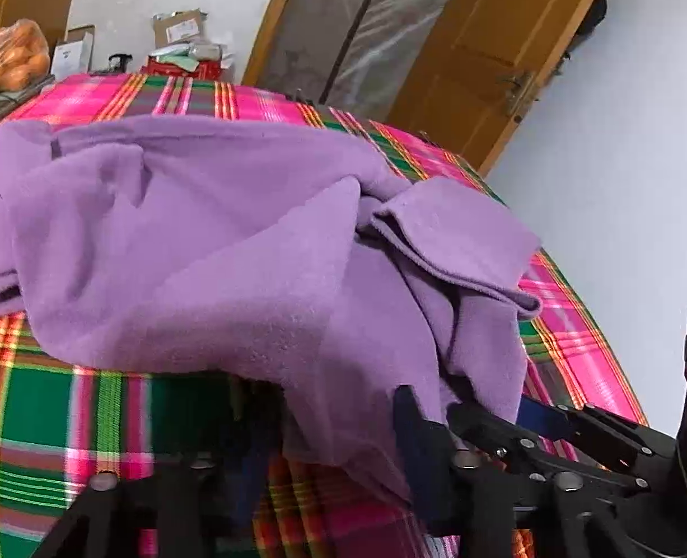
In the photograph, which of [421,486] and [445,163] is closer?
[421,486]

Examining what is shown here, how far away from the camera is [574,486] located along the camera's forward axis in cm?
6.1

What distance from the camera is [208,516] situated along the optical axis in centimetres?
5.9

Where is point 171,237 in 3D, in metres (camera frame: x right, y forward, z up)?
(-0.101, 0.185, 0.026)

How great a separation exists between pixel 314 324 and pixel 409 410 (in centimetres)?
4.2

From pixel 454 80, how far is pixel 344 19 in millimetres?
711

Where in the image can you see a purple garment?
[207, 244]

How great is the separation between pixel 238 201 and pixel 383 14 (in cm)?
184.6

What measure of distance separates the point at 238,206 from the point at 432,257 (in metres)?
0.124

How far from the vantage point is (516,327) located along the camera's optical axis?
0.488 ft

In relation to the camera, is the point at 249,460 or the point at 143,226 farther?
the point at 143,226

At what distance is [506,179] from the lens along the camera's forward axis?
1225mm

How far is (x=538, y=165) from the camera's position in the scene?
42.29 inches

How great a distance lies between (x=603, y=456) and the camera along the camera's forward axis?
0.129 metres

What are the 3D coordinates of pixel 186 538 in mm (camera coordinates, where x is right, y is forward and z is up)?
(-31, 48, -50)

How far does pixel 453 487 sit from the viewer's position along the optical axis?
0.229 ft

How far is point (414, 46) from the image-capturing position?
1584 mm

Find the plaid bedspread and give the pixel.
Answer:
(5, 423)
